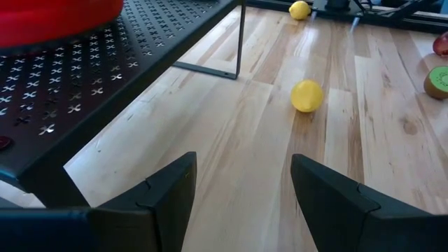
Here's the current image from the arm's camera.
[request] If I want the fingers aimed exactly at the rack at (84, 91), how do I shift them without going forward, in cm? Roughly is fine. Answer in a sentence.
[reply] Adjust 9 cm left and 3 cm up.
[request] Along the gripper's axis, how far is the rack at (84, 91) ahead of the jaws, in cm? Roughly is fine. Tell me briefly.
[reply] Roughly 3 cm.
